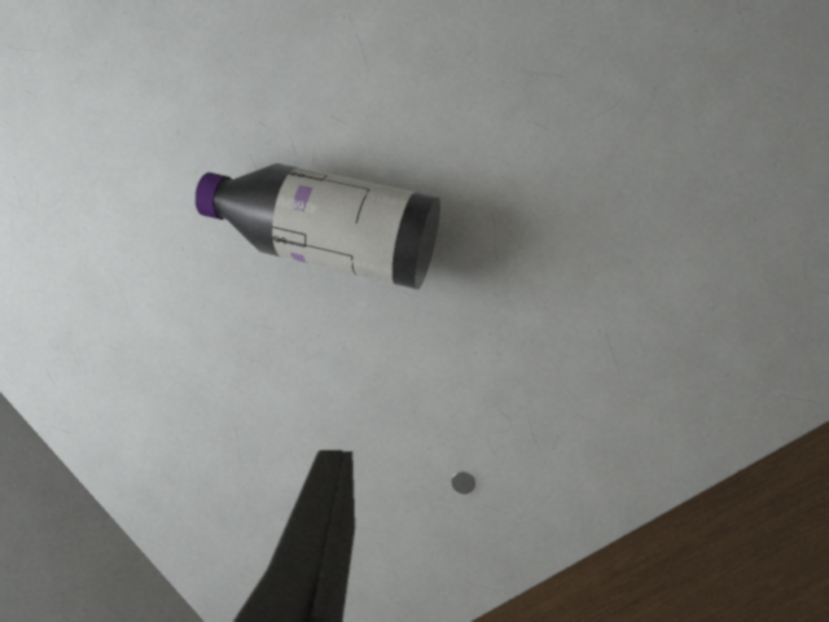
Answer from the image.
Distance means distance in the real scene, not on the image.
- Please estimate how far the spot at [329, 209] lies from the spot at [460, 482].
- 23 cm
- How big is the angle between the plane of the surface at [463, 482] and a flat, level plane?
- 0 degrees
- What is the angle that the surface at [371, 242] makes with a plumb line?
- 86 degrees
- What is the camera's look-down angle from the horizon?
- 72 degrees
